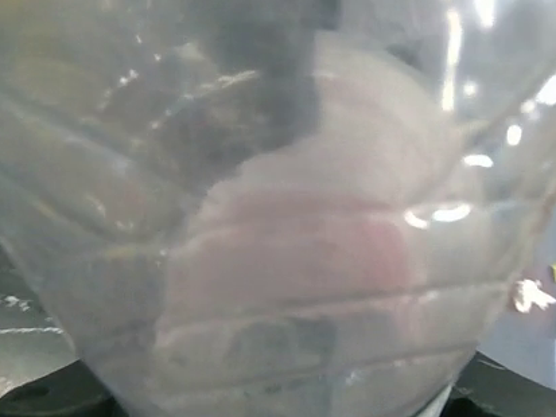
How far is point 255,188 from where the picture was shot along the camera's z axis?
5.8 centimetres

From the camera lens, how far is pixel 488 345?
1.989 feet

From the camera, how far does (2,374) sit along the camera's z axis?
1.033 ft

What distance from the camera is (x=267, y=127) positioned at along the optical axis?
0.190 feet

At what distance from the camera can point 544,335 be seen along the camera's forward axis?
68.8 cm

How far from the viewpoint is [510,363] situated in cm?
62.1

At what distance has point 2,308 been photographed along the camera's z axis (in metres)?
0.328

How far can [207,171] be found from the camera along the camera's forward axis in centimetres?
5.9

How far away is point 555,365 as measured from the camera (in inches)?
26.83
